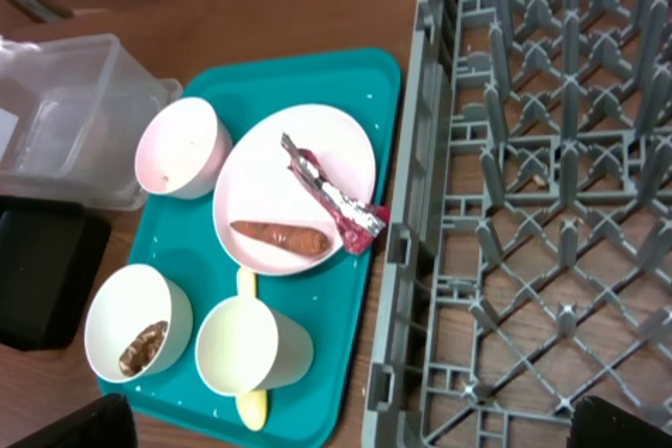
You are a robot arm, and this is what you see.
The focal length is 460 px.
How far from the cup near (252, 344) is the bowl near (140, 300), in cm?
20.2 centimetres.
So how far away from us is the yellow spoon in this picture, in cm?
41.7 centimetres.
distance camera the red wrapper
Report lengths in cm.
39.9 centimetres.
